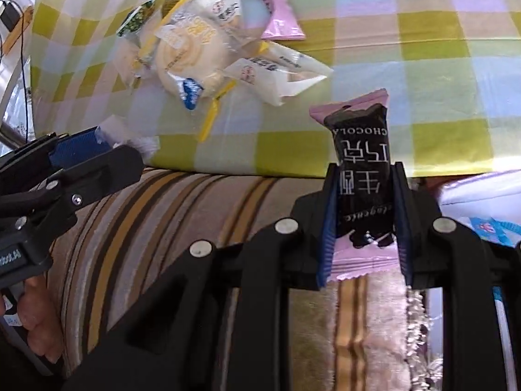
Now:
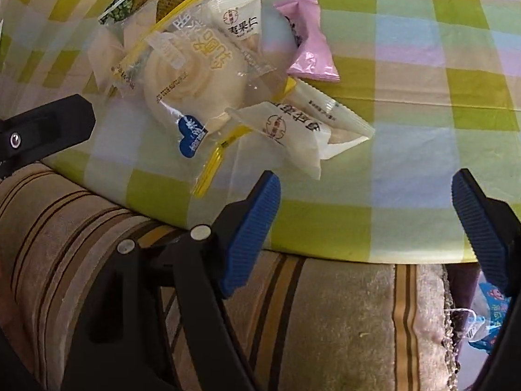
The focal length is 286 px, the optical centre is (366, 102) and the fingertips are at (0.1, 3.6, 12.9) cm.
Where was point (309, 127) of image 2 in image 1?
[269, 68]
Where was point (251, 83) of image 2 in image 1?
[234, 50]
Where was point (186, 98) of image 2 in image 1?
[186, 67]
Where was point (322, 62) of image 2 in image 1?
[289, 26]
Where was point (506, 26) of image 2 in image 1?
out of view
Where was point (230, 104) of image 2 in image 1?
[218, 65]
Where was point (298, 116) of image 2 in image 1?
[262, 63]
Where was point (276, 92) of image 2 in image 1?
[252, 52]
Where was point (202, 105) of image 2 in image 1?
[197, 69]
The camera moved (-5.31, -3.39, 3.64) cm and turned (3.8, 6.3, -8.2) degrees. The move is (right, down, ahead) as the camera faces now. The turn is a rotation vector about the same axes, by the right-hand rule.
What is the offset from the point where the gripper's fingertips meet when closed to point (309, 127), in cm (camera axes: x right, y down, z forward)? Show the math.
Match in image 1: (269, 68)
Lens distortion: small
Corrected for the turn = (269, 68) rotated by (-3.8, -6.3, 8.2) degrees = (238, 70)
Disparity in x = 238 - 309 = -71 px
Pixels from centre = 238 - 366 = -128 px
Depth = (focal length * move right - pixels from centre * move ahead) / disparity = (286 * (-5.31) - (-128) * 3.64) / (-71) = (-1518.66 - (-465.92)) / (-71) = -1052.74 / (-71) = 14.8 cm
Right of the camera = (x - centre x) * depth / focal length = (309 - 366) * 14.8 / 286 = -2.9 cm
Down from the camera = (y - centre y) * depth / focal length = (127 - 102) * 14.8 / 286 = 1.3 cm
From the fingertips = (right, down, depth) - fingertips = (-2.9, 1.3, 14.8) - (0.1, 3.6, 12.9) = (-3.0, -2.3, 1.9) cm
Between the fingers? no
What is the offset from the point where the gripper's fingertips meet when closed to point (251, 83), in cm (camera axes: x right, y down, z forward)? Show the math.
Match in image 1: (234, 50)
Lens distortion: too large to triangulate
Depth ≈ 16.1 cm
Right of the camera ≈ -6.9 cm
Down from the camera ≈ -1.2 cm
From the fingertips = (right, down, depth) - fingertips = (-6.9, -1.2, 16.1) - (0.1, 3.6, 12.9) = (-7.0, -4.8, 3.2) cm
Between the fingers? no
